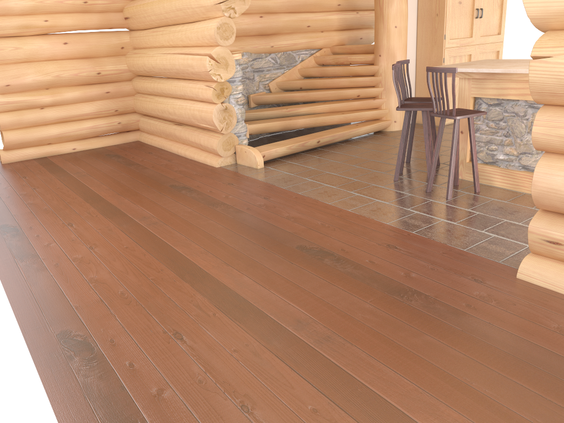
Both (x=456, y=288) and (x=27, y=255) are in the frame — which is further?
(x=27, y=255)

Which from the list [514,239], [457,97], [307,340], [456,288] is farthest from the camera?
[457,97]

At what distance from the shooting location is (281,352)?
281 cm

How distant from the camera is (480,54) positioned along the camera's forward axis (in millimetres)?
8950

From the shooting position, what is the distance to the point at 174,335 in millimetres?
3038

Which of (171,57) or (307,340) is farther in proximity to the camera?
(171,57)

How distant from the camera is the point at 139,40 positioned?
8.45 m

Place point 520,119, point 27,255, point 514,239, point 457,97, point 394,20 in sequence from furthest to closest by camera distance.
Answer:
point 457,97 → point 394,20 → point 520,119 → point 27,255 → point 514,239

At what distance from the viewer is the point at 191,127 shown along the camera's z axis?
7654 mm

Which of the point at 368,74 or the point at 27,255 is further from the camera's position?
the point at 368,74

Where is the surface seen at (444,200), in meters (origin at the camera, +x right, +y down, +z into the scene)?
(1.68, -0.11, 5.04)

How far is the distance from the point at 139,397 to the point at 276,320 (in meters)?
0.96

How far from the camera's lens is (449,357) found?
2670 mm

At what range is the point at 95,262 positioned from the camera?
415 centimetres

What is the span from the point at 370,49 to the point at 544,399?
732 centimetres

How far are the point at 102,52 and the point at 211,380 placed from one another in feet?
24.8

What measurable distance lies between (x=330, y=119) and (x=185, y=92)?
7.68 feet

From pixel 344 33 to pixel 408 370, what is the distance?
25.8 ft

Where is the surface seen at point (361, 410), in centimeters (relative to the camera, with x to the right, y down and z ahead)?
(38, 95, 234)

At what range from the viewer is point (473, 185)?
543 cm

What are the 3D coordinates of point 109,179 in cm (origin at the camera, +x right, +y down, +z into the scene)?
(-236, -43, 669)

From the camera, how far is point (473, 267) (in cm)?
362

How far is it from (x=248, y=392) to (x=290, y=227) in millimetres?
2271
